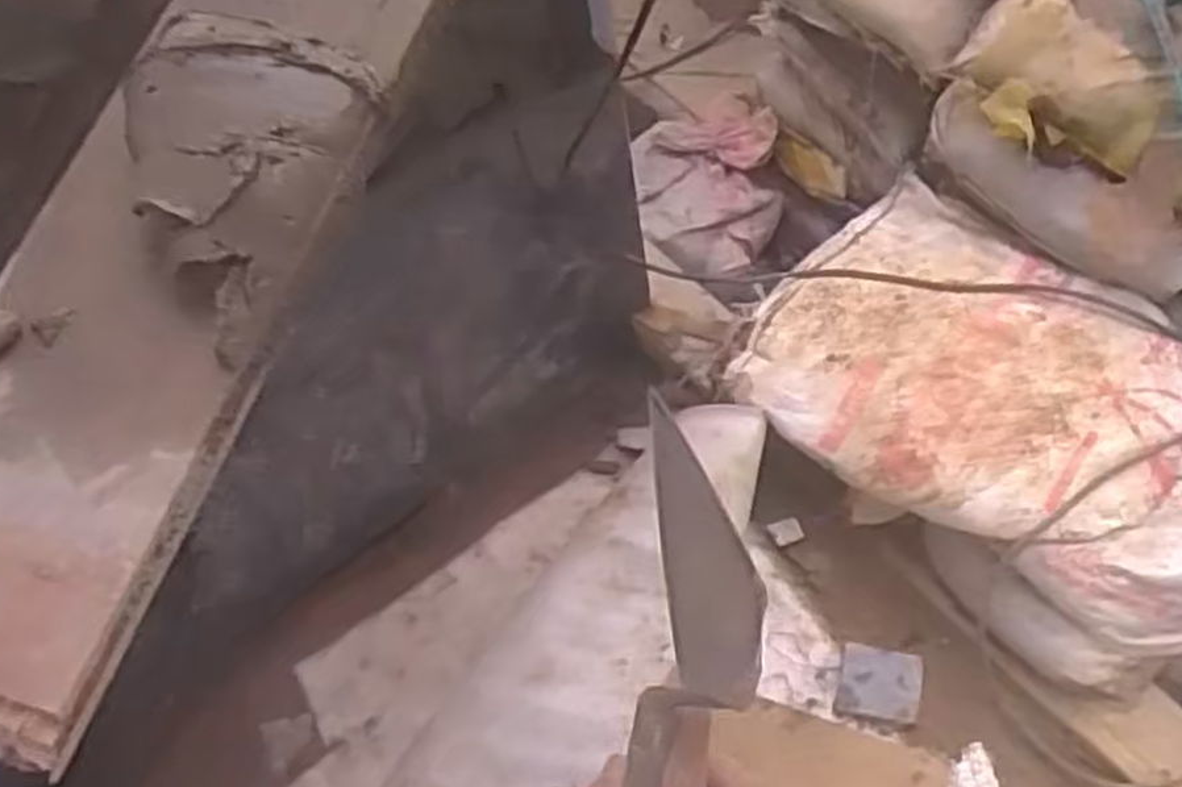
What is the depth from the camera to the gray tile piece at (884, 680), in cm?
147.4
